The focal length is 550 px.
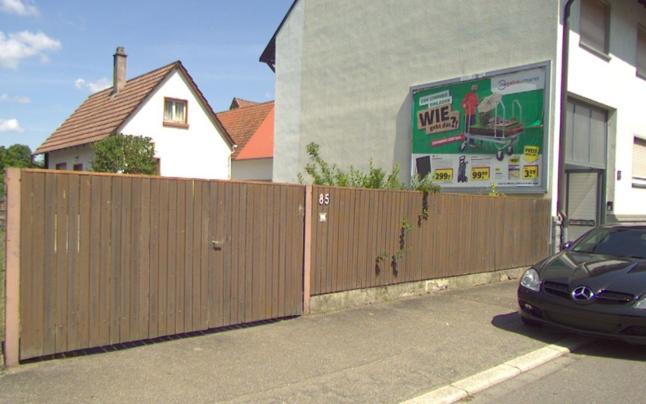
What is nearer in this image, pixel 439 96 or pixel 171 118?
pixel 439 96

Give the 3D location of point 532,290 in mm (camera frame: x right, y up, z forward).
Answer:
(2402, -989, 6729)

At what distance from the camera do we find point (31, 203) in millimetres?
4393

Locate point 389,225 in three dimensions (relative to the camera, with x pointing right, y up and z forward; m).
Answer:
(0.95, -0.33, 8.26)

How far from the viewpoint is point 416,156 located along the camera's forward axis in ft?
50.9

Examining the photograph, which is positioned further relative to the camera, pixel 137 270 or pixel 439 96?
pixel 439 96

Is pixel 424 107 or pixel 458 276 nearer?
pixel 458 276

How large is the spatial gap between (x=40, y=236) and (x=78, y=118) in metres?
21.8

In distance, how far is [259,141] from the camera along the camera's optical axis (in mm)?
30849

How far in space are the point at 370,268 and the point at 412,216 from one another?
1.22m

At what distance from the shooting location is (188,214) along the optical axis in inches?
221

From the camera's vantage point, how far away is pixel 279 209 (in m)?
6.61

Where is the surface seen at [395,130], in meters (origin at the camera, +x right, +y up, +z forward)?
(2.02, 1.95, 16.10)

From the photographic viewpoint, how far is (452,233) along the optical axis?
956 centimetres

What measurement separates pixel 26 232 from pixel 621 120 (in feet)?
51.5

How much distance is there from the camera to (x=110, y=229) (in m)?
4.96

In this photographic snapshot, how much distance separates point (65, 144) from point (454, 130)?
15.4 meters

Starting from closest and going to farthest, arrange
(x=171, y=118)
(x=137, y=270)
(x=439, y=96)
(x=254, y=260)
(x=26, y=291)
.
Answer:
(x=26, y=291)
(x=137, y=270)
(x=254, y=260)
(x=439, y=96)
(x=171, y=118)

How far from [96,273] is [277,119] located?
51.0ft

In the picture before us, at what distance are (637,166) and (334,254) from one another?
1307cm

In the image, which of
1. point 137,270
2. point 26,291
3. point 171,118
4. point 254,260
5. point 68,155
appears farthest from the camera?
point 68,155

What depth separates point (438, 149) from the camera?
15.0 metres

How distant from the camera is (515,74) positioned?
13.5m
